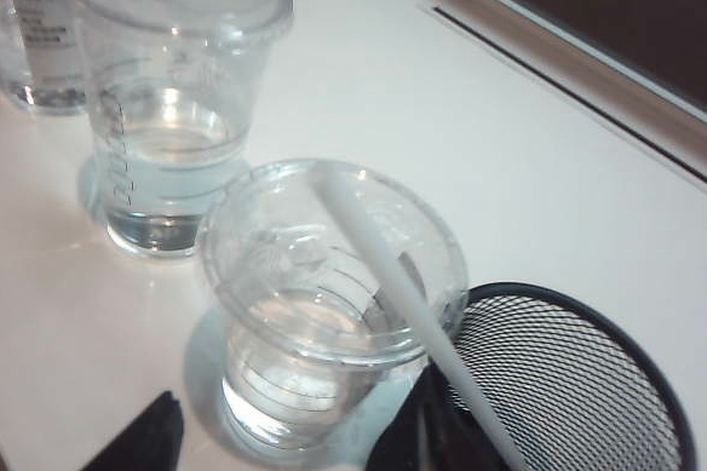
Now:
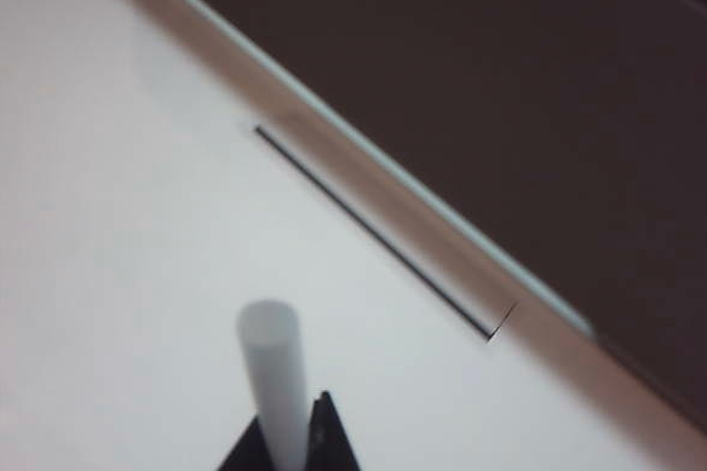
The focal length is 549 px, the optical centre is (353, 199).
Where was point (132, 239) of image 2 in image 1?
[342, 87]
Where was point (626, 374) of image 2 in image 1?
out of view
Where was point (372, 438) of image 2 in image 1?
[607, 259]
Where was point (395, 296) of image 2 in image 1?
[605, 147]
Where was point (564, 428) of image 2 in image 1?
out of view
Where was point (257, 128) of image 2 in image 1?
[435, 8]
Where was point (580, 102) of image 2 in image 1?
out of view
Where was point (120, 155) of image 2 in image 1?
[318, 26]
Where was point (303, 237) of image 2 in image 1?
[499, 95]
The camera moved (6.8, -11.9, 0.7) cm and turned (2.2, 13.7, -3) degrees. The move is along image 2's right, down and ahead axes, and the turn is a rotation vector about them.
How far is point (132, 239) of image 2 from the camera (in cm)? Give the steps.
Match in image 1: (342, 87)
Lens distortion: small
Without the rotation = (342, 87) rotated by (-2.2, -13.7, 3) degrees = (214, 102)
Shift in y = 102 - 239 = -137 px
Pixels from centre = 102 - 199 = -97 px
Depth = (focal length × move down - pixels from centre × move ahead) / shift = (549 × (-11.9) - (-97) × 0.7) / (-137) = (-6533.1 - (-67.9)) / (-137) = -6465.2 / (-137) = 47.2 cm
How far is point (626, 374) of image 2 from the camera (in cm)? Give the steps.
Match in image 1: out of view, so can't triangulate
Depth ≈ 64.0 cm
